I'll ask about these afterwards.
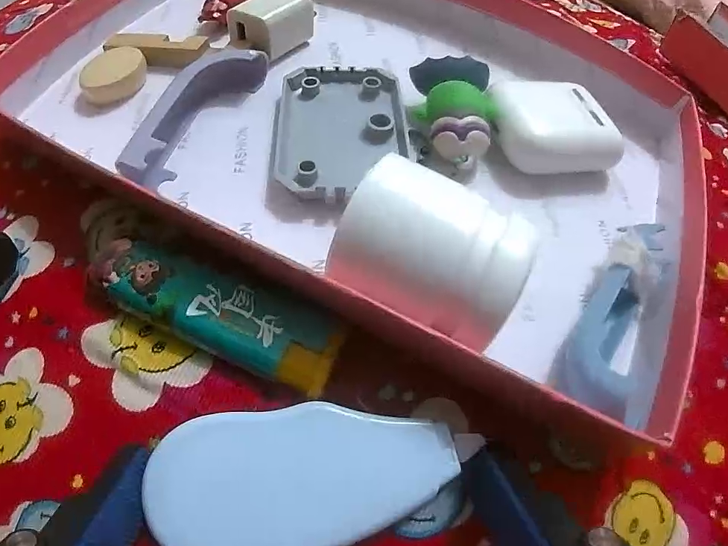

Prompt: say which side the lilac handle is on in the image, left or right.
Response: left

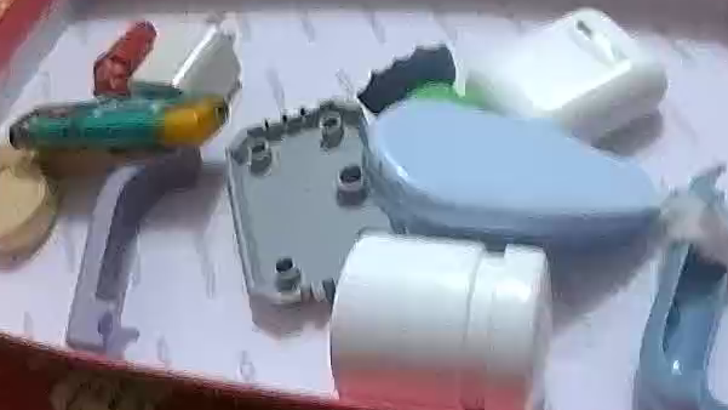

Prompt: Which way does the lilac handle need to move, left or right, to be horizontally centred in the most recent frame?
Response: right

